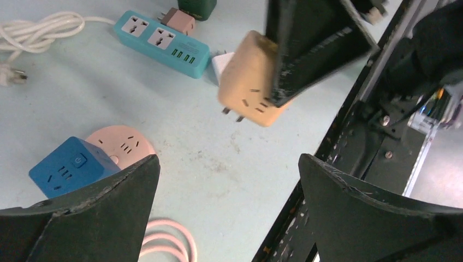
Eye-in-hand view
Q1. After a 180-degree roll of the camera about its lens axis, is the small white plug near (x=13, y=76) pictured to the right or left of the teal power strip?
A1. right

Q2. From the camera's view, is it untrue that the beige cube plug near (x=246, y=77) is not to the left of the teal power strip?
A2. no

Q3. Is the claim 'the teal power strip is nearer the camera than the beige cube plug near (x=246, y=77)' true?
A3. no

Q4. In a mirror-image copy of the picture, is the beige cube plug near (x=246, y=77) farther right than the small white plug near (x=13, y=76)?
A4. no

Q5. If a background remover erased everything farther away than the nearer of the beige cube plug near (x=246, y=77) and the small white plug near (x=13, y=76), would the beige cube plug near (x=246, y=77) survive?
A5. yes

